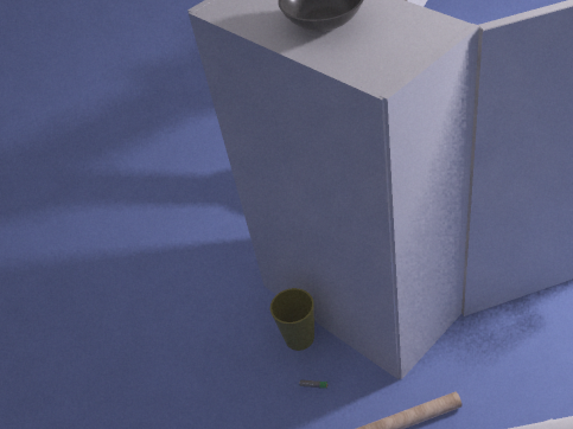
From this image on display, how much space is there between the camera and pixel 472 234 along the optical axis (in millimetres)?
1020

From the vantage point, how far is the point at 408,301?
3.228 feet

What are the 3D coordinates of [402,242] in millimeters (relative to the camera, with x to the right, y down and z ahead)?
(150, 36, 885)

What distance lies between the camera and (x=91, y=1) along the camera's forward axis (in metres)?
2.147

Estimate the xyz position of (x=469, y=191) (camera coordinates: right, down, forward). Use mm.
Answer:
(258, -33, 967)

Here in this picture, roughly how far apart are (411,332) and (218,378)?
1.100ft

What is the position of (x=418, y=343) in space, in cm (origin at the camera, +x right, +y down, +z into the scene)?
(20.9, 20.4, 108.4)

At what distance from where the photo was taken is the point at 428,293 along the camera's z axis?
3.364 ft

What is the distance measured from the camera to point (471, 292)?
1.122 meters

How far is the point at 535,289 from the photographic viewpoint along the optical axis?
1.172 metres

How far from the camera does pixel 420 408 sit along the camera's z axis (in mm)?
1036

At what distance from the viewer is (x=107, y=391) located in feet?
3.857

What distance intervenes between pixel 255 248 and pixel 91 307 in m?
0.342

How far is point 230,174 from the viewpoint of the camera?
151.2 centimetres
